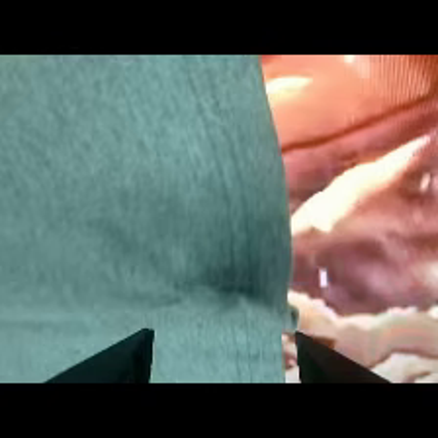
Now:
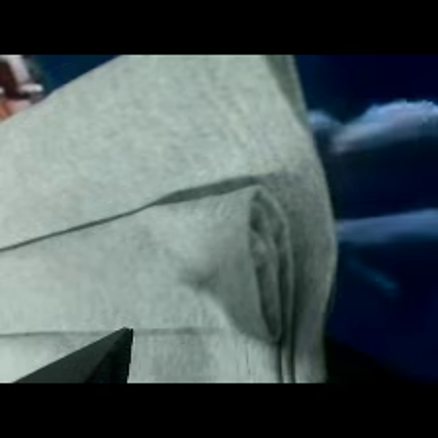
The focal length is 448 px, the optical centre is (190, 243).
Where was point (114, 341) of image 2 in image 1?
on the gripper
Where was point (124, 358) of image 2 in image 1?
on the gripper
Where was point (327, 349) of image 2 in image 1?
on the gripper
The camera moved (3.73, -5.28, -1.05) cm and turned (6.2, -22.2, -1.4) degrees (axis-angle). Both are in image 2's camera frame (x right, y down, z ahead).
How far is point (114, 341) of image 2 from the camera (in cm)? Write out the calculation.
Match in image 1: it moves with the camera, so can't triangulate
Estimated depth ≈ 14.8 cm
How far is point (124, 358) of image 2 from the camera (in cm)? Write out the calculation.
Match in image 1: it moves with the camera, so can't triangulate
Estimated depth ≈ 15.5 cm
